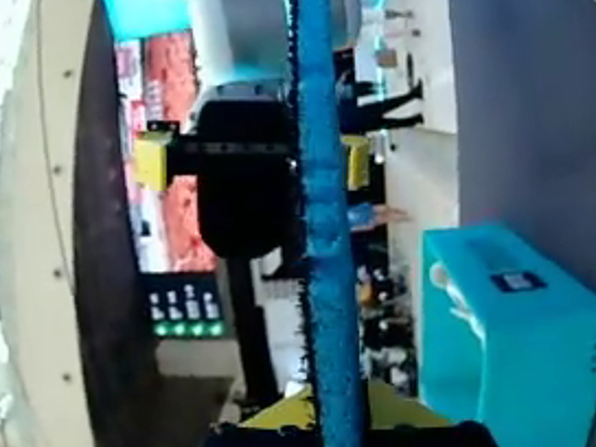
Can you tell how far the spot at (130, 58) is from the camera? [meters] Tell me briefly. -> Close to 6.05 m.
Where along the depth axis is the spot at (172, 270), counting from the camera? [meters] Tell me briefly. -> Looks like 7.29 m.
Looking at this photo, what's the depth of the spot at (147, 428)? [meters] Tell me briefly. -> Depth: 6.72 m.
Camera-to-spot at (439, 290) range? [meters] Tell me briefly. -> It's 0.74 m away.
Using depth, how far is the spot at (172, 270) from the spot at (551, 314)? [meters] Tell me briefly. -> approx 7.30 m
If I drew a straight line from the spot at (130, 58) to the spot at (430, 134), how long would it be? [meters] Tell me briefly. -> roughly 4.29 m
How far from the camera would you say the spot at (551, 314) is? [meters] Tell me briefly. -> 0.38 m from the camera.
